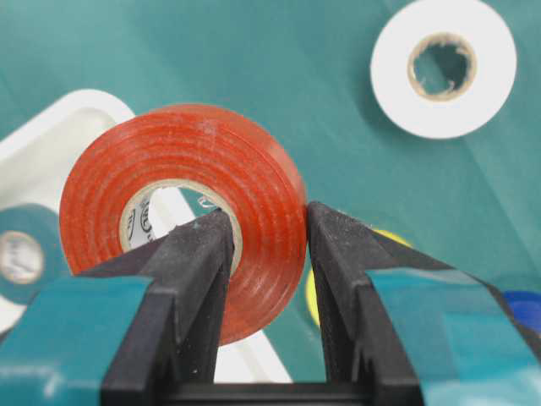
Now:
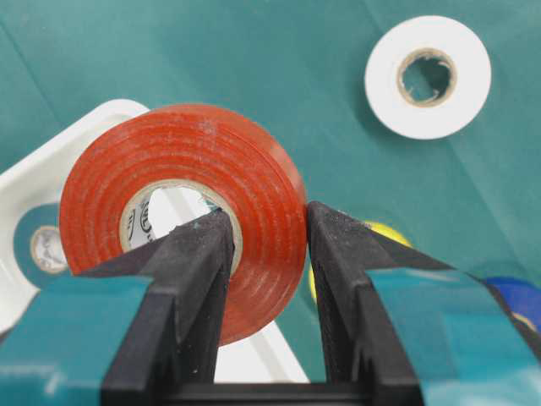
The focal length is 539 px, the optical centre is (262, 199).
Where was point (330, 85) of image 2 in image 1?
[330, 75]
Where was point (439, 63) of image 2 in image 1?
[457, 49]
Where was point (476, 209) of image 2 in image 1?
[493, 215]
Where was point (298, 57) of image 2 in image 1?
[295, 43]
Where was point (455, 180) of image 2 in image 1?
[470, 183]
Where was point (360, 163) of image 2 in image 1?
[364, 163]
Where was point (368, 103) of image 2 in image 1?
[374, 96]
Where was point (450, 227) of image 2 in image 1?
[463, 235]
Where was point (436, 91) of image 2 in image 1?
[451, 83]
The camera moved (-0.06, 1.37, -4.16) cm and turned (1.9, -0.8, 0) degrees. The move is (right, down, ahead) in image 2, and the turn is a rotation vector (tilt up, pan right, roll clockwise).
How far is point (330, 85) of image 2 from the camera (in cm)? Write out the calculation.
Same point in image 1: (330, 75)
Lens distortion: small
Corrected for the turn = (330, 75) rotated by (-1.9, 0.8, 0) degrees = (337, 93)
Disparity in y = 93 − 85 = 8 px, too small to triangulate
Depth ≈ 37.1 cm
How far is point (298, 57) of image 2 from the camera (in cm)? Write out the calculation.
Same point in image 1: (295, 43)
Lens distortion: small
Corrected for the turn = (295, 43) rotated by (-1.9, 0.8, 0) degrees = (302, 62)
Disparity in y = 62 − 57 = 5 px, too small to triangulate
Depth ≈ 37.3 cm
